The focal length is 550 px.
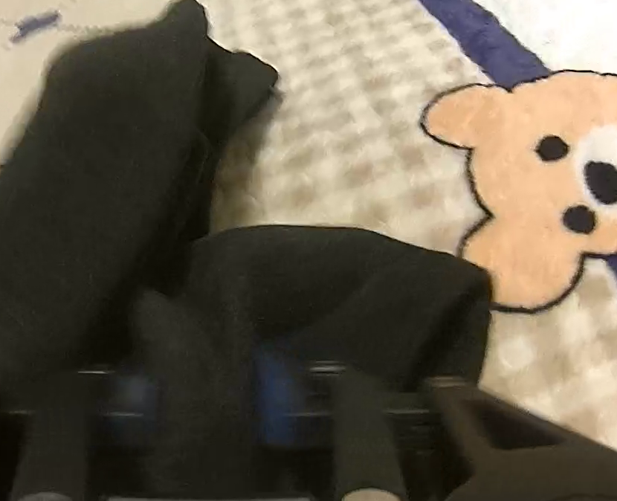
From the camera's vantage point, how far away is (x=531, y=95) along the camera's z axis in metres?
0.243

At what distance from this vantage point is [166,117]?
0.155 m

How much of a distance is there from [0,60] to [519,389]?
0.525 meters

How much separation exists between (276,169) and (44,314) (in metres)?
0.139

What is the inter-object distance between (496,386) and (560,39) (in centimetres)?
20.2

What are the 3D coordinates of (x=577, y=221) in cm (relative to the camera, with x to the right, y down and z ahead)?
(10.5, -0.9, 19.5)

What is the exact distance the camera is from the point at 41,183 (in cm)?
14.2

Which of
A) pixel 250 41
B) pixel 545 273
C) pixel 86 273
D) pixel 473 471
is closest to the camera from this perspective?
pixel 473 471

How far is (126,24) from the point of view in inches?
16.88

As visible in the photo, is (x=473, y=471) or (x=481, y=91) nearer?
(x=473, y=471)

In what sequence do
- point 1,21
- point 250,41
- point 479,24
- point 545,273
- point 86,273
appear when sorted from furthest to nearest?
1. point 1,21
2. point 250,41
3. point 479,24
4. point 545,273
5. point 86,273

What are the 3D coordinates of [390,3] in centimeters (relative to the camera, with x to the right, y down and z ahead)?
(5.9, -16.1, 33.7)

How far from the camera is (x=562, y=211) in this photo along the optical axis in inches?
7.85

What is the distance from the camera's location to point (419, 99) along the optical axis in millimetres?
263

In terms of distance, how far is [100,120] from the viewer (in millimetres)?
150

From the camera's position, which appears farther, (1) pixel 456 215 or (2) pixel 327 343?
(1) pixel 456 215

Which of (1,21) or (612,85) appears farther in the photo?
(1,21)

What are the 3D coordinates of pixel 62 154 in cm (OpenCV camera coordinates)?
(-7.0, -2.7, 14.5)

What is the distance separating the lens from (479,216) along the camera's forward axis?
0.208 m

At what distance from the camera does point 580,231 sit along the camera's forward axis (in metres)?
0.192

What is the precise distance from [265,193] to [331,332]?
10.3cm

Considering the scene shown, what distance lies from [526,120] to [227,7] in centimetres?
25.8

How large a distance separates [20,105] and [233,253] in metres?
0.329
